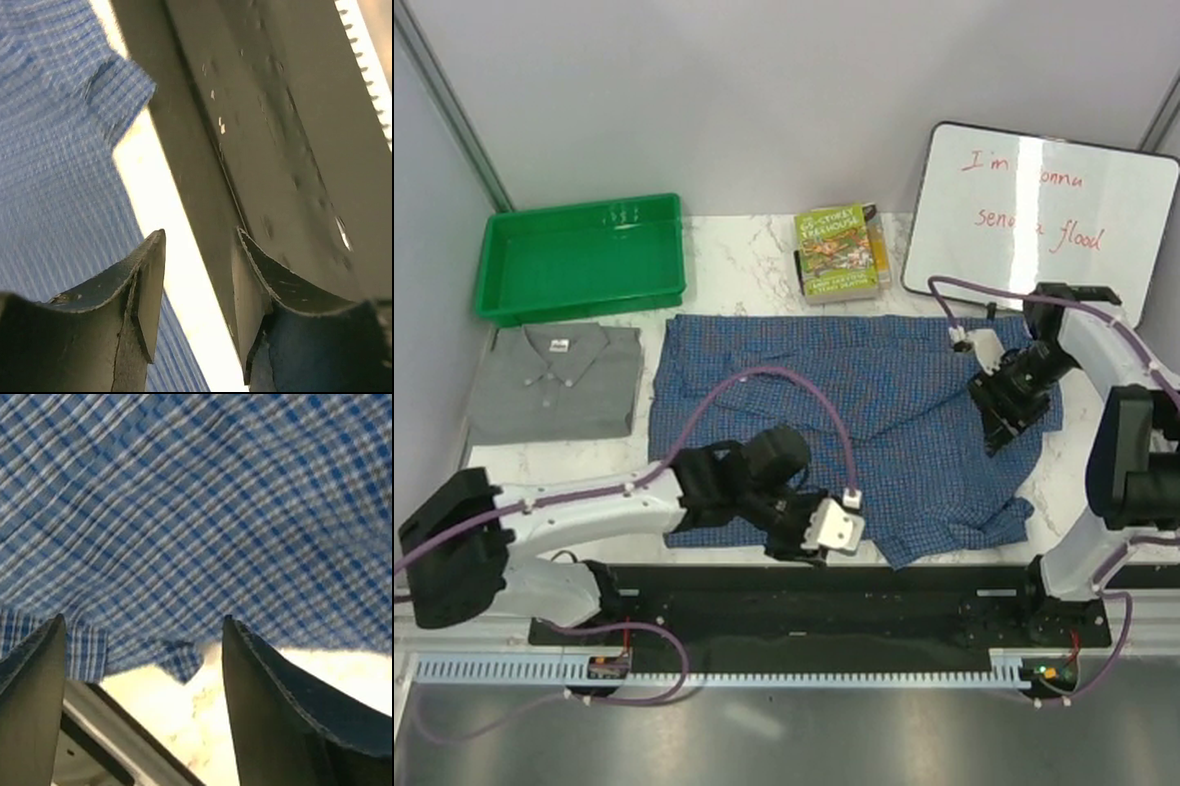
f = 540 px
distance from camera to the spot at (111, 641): 24 centimeters
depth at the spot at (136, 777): 37 centimeters
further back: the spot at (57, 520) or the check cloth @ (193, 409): the spot at (57, 520)
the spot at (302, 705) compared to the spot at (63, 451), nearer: the spot at (302, 705)
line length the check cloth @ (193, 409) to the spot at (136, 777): 28 centimeters
